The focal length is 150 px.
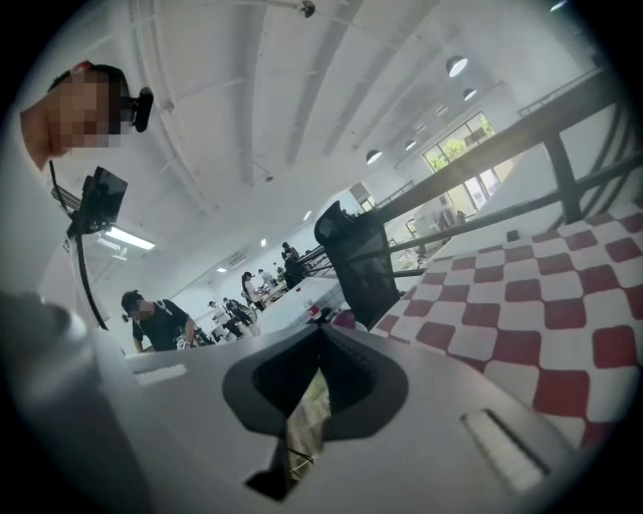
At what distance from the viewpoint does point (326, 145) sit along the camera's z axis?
426.3 cm

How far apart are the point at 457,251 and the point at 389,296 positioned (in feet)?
1.24

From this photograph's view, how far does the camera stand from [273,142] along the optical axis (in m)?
3.08

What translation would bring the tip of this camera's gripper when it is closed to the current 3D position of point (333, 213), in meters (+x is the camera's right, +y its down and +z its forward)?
(0.067, -0.280, 0.727)

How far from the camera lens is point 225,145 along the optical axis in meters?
2.40

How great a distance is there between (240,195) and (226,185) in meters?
0.54

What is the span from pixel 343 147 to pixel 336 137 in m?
0.58

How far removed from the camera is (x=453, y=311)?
0.30 metres

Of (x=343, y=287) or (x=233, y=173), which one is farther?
(x=233, y=173)

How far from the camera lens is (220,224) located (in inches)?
157.41

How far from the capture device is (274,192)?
433.9 centimetres

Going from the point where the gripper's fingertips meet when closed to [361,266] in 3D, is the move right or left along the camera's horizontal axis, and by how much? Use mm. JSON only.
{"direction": "right", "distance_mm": 224}

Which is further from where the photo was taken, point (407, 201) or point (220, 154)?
point (220, 154)

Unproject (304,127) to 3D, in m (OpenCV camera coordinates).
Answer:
(-0.430, -3.114, 3.122)

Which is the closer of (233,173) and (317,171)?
(233,173)

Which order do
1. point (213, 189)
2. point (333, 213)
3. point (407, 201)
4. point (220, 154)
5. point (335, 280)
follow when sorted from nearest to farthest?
1. point (407, 201)
2. point (333, 213)
3. point (335, 280)
4. point (220, 154)
5. point (213, 189)

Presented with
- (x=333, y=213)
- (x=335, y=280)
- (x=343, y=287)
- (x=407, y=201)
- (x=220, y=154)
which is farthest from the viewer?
(x=220, y=154)

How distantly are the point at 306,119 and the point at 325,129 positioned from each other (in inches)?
32.36

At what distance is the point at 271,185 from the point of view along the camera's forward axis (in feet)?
13.70

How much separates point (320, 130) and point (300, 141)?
661mm

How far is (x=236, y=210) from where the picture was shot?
13.241 feet

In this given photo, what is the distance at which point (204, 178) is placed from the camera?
8.701 feet

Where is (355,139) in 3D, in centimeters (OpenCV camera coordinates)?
(109.9, -384.8, 433.5)

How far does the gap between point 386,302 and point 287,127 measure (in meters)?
4.07

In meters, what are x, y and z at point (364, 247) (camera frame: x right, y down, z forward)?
(0.214, -0.032, 0.762)

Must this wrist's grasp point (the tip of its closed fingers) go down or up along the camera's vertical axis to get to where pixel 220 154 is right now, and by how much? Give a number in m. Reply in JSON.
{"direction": "up", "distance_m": 2.140}

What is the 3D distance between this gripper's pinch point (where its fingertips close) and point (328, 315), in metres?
0.96
